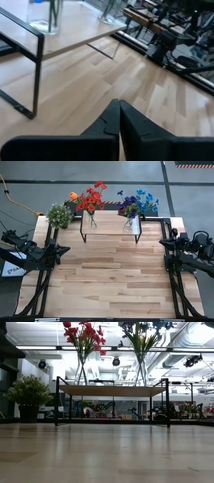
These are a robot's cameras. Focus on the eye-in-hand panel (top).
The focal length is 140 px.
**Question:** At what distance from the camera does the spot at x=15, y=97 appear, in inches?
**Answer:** 12.2 in

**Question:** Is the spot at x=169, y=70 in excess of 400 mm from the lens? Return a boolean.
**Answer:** True

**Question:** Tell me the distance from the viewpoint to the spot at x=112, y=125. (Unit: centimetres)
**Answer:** 6.6 cm

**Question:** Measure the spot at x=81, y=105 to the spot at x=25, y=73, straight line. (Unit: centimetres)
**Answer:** 16.8 cm

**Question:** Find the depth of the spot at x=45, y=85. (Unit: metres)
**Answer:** 0.368 m

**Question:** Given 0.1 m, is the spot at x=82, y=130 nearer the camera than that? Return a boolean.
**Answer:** False

